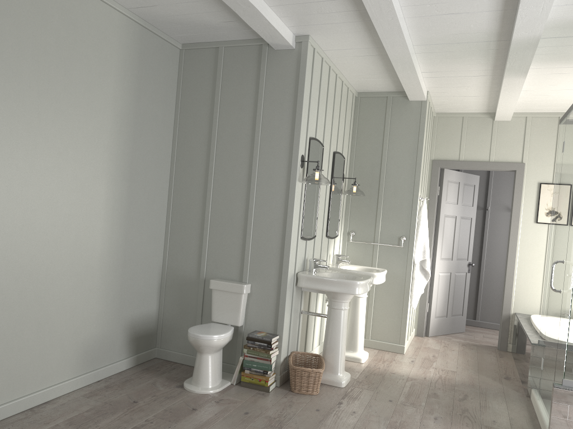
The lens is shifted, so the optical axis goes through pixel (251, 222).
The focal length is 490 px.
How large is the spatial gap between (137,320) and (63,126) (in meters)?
1.72

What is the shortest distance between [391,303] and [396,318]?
0.54 ft

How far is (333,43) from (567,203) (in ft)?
6.92

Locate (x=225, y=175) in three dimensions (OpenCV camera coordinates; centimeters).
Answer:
(-22, -40, 415)

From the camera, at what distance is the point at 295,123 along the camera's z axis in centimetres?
389

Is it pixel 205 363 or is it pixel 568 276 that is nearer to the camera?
pixel 568 276

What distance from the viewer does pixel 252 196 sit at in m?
4.03

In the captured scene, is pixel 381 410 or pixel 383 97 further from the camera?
pixel 383 97

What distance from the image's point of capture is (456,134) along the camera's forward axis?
6009 millimetres

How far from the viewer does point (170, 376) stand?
3.94 m

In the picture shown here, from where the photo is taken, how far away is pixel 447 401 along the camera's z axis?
391cm

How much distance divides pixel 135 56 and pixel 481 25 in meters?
2.51

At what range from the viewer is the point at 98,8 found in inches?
134

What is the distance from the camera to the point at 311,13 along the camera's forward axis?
3442mm

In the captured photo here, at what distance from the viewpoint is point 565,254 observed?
3.38m

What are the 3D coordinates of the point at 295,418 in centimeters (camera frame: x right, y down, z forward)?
(30, 133, 335)

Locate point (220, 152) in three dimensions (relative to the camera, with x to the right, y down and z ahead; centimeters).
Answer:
(-26, -59, 417)

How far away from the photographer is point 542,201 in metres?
5.62

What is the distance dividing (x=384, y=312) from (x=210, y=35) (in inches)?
131

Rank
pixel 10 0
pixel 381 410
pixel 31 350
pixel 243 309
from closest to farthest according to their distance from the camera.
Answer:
1. pixel 10 0
2. pixel 31 350
3. pixel 381 410
4. pixel 243 309

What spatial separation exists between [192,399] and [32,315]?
1237mm

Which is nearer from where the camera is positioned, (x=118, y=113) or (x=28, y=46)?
(x=28, y=46)

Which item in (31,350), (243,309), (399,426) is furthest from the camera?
(243,309)
